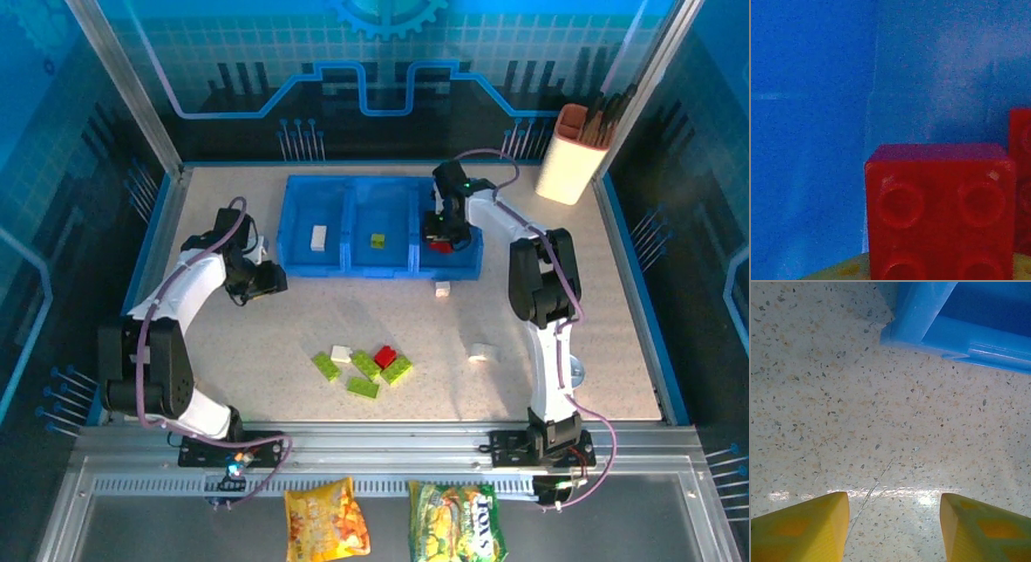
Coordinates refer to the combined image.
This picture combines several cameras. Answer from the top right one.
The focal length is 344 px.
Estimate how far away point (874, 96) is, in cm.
12.2
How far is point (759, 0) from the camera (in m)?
0.07
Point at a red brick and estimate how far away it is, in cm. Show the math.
Pixel: (942, 245)
Edge pixels: (869, 247), (1013, 247)
Size in the image = 1013 − 869 = 144 px
True size ≈ 3.0 cm
Depth = focal length × true size / size in the image = 344 × 3.0 / 144 = 7.2 cm
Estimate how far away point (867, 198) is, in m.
0.07
